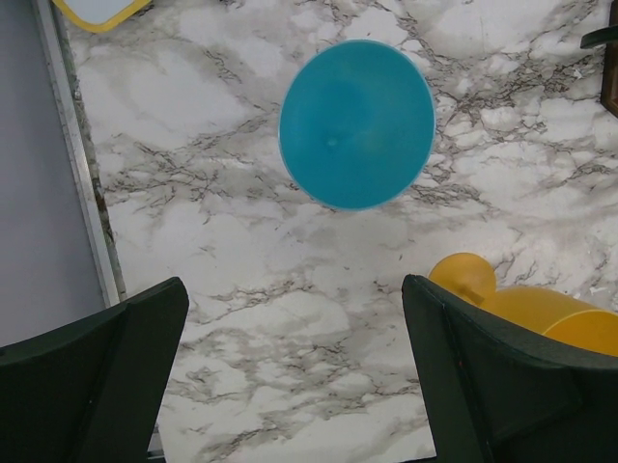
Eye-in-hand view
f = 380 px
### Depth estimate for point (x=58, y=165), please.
Around 355 millimeters.

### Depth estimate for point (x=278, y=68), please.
Around 339 millimeters.

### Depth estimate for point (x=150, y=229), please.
Around 359 millimeters.

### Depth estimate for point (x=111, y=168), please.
Around 346 millimeters.

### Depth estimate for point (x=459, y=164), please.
Around 367 millimeters.

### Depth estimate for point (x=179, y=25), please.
Around 326 millimeters.

